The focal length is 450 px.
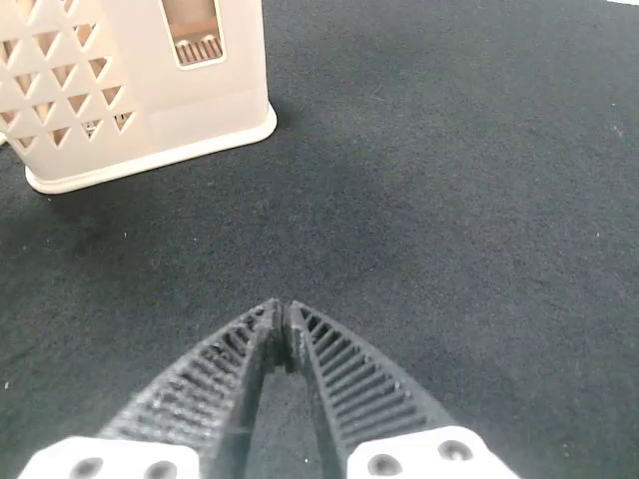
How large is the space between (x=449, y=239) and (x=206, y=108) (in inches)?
6.49

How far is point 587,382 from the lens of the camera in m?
0.20

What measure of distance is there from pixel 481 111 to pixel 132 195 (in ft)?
0.77

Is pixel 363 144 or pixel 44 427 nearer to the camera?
pixel 44 427

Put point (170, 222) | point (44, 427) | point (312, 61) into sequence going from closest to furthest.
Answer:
point (44, 427) → point (170, 222) → point (312, 61)

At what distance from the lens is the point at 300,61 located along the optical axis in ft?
1.14

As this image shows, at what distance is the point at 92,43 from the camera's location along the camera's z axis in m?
0.23

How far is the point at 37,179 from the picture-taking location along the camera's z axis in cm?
27.2

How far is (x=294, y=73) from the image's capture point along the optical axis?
1.108 ft

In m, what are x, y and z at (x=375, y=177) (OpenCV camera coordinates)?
(0.038, -0.035, 0.277)

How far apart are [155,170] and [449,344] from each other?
0.660ft

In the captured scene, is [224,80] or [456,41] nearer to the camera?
[224,80]

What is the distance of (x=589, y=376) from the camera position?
0.668 ft

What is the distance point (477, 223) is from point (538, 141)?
87mm

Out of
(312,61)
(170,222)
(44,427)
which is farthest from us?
(312,61)

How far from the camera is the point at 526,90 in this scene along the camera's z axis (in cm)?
32.8

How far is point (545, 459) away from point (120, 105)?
0.28m

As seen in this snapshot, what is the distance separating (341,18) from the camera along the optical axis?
380 mm

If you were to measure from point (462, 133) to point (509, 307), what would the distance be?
12.9cm

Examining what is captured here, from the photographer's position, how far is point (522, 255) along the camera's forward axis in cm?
24.2

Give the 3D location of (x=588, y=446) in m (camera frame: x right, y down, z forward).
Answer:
(0.113, 0.088, 0.187)

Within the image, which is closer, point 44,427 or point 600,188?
point 44,427

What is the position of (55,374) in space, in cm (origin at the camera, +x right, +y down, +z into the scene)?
(-11.6, 6.3, 20.5)
